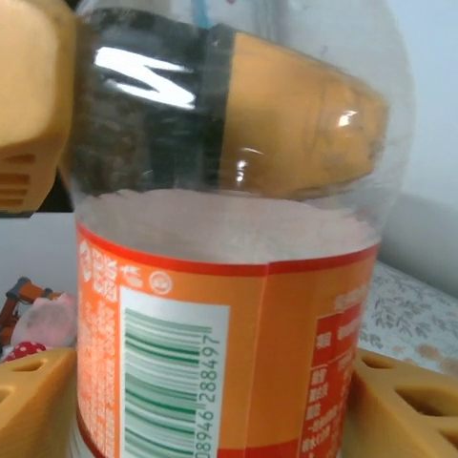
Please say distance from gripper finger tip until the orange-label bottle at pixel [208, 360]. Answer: 3.9 cm
